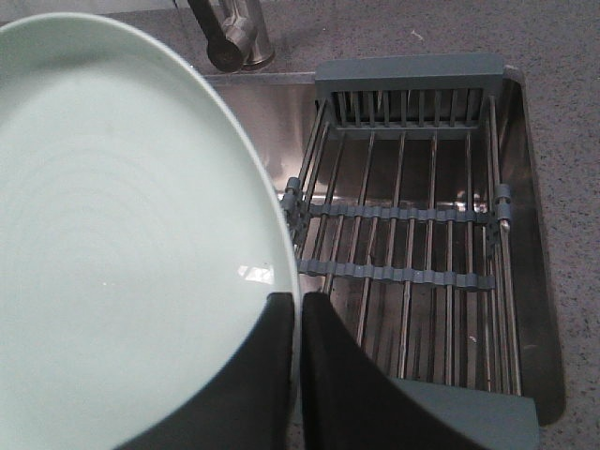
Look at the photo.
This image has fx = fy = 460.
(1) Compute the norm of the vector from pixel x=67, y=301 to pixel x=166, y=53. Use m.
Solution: Estimated: 0.096 m.
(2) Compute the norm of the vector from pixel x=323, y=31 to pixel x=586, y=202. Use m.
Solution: Estimated: 0.366 m.
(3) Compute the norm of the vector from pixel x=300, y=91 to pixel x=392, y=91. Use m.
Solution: Estimated: 0.116 m.
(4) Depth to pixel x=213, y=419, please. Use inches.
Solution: 2.5 in, roughly.
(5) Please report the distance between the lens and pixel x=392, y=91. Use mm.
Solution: I'd estimate 472 mm.
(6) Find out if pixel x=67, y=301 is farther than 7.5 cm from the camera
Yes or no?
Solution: Yes
